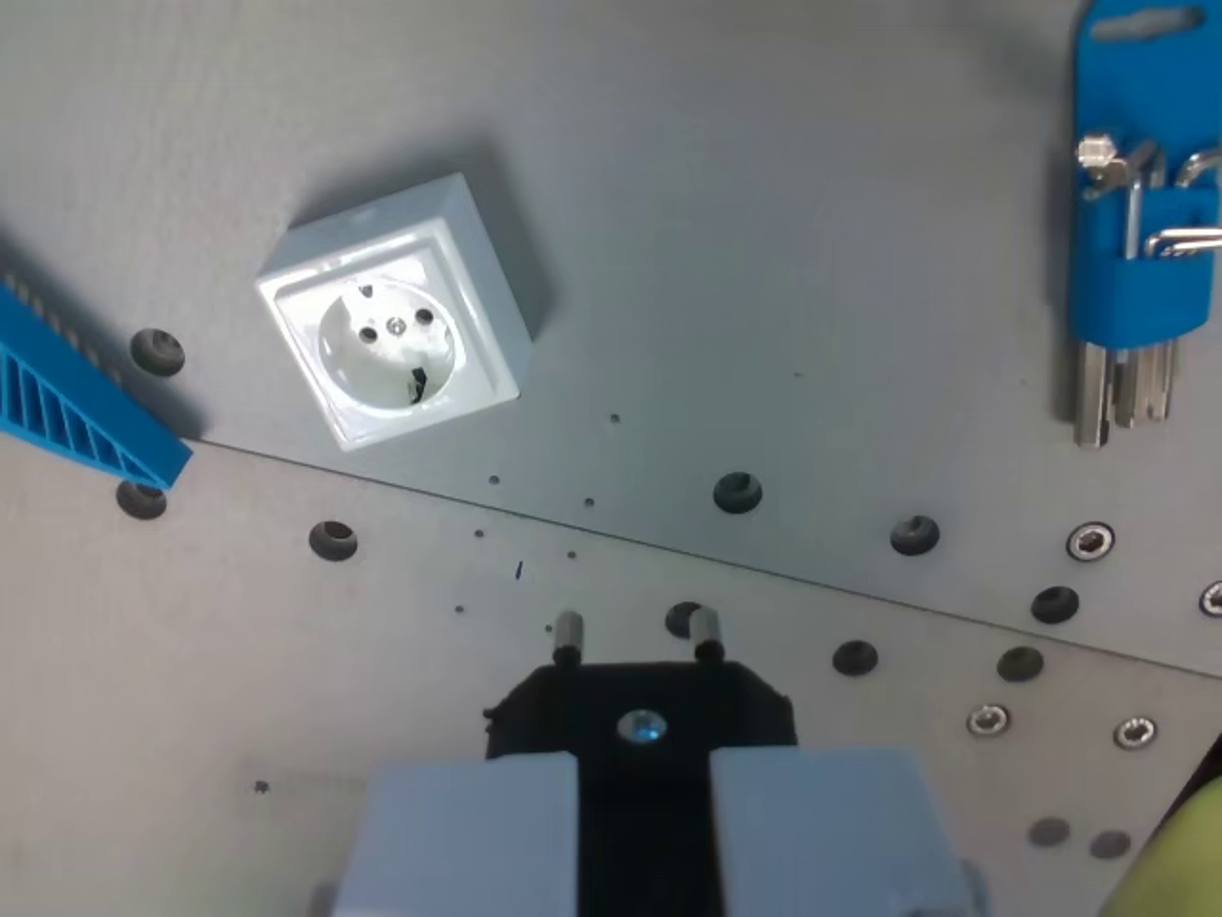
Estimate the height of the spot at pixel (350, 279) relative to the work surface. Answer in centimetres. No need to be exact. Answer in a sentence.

Its height is 5 cm.

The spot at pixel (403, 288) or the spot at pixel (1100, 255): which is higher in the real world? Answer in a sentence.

The spot at pixel (403, 288) is higher.

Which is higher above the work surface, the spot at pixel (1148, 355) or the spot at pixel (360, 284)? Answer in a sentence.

It's the spot at pixel (360, 284).

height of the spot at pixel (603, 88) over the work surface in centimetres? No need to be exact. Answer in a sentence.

It's 0 cm up.

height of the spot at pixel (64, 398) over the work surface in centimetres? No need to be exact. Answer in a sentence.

It's 3 cm up.

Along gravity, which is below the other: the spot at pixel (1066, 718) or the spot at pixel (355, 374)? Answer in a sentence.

The spot at pixel (1066, 718) is lower.

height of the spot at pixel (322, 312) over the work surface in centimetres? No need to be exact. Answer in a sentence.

It's 5 cm up.

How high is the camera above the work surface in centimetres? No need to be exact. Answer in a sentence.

It's 37 cm up.

